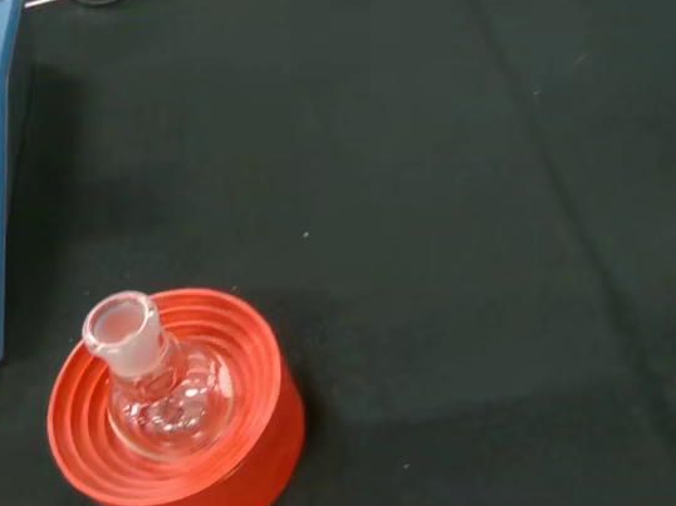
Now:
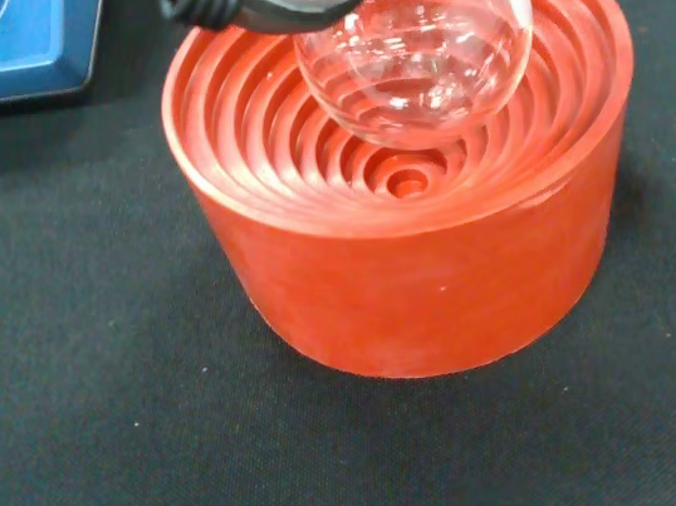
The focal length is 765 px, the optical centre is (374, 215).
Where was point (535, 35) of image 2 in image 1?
[247, 353]
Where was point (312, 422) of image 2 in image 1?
out of view
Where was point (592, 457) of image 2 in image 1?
out of view
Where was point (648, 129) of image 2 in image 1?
[332, 367]
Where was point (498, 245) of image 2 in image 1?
[217, 494]
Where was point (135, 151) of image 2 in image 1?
[35, 403]
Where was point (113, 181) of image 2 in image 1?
[24, 427]
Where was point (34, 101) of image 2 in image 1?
out of view
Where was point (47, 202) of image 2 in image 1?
out of view
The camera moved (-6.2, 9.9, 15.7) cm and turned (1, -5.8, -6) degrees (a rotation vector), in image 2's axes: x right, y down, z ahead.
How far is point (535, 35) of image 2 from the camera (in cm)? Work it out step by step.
Same point in image 1: (247, 353)
Lens distortion: small
With the camera's turn undone = (247, 353) rotated by (-1, 5.8, 6) degrees = (311, 355)
Parallax in y = 355 - 35 = 320 px
Pixels from centre = 355 - 215 = 140 px
Depth = (focal length · move down - pixels from centre · move ahead) / parallax = (765 · 9.9 - 140 · 15.7) / 320 = (7573.5 - 2198) / 320 = 5375.5 / 320 = 16.8 cm
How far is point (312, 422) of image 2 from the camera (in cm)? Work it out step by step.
Same point in image 1: out of view, so can't triangulate
Depth ≈ 16.2 cm
